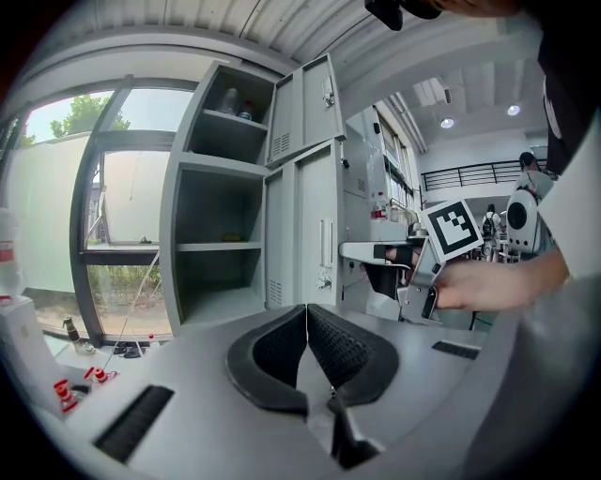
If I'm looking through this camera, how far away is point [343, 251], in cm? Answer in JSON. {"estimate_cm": 20.2}
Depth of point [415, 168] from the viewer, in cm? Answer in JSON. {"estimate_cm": 441.2}
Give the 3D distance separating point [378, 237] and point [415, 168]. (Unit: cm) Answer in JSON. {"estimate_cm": 610.1}
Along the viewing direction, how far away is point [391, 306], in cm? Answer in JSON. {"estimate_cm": 87.4}
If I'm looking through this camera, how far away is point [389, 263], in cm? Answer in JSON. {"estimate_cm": 16.6}
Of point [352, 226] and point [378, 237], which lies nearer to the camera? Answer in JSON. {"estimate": "point [352, 226]"}
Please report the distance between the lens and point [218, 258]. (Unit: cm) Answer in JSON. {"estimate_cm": 65.4}
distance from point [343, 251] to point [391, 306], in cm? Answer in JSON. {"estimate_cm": 101.4}
